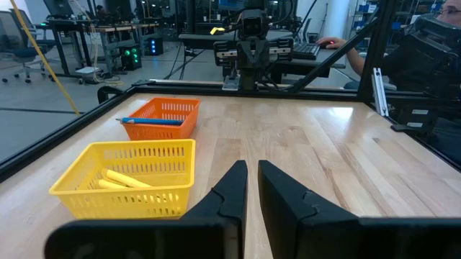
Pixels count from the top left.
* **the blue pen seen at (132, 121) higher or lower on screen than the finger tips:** higher
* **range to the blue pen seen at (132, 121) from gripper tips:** 34.9 centimeters
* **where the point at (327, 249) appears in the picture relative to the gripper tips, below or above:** below
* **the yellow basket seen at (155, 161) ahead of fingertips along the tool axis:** 22.4 centimeters
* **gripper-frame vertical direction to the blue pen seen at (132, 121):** down
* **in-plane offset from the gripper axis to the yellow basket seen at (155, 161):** 12.8 centimeters to the left; 11.0 centimeters down
